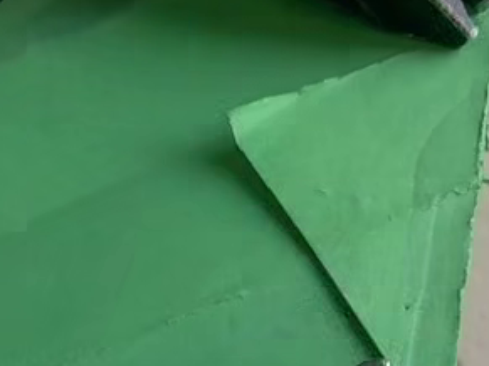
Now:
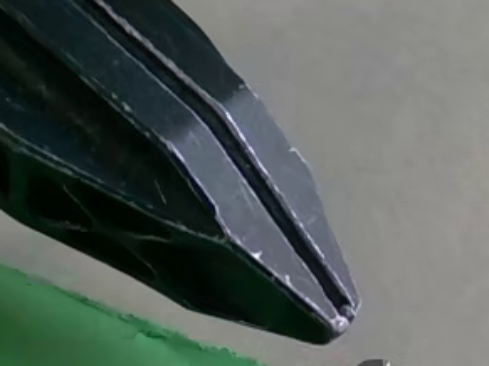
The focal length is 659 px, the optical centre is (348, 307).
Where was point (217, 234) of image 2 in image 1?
moved
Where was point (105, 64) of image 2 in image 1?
moved
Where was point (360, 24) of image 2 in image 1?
out of view
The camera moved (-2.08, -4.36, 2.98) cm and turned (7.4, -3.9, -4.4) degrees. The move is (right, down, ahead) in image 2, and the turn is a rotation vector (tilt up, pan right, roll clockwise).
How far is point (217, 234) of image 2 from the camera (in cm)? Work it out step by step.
Match in image 1: it moved, so can't triangulate
Estimated depth ≈ 7.6 cm
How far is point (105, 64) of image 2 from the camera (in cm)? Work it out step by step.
Match in image 1: it moved, so can't triangulate
Estimated depth ≈ 7.5 cm
